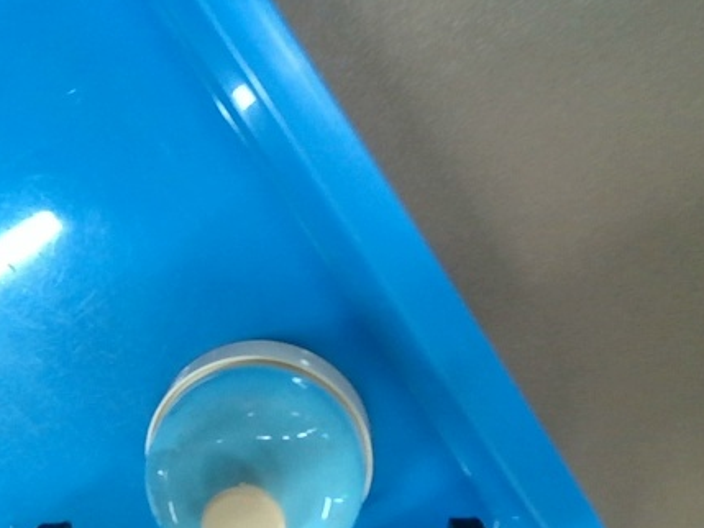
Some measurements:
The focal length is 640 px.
the surface at x=673, y=36 observed depth - 17.1 cm
the surface at x=443, y=464 observed depth - 18.9 cm
the surface at x=475, y=4 observed depth - 16.8 cm
the surface at x=18, y=248 observed depth - 17.4 cm
the surface at x=161, y=481 observed depth - 15.5 cm
the surface at x=233, y=299 observed depth - 17.9 cm
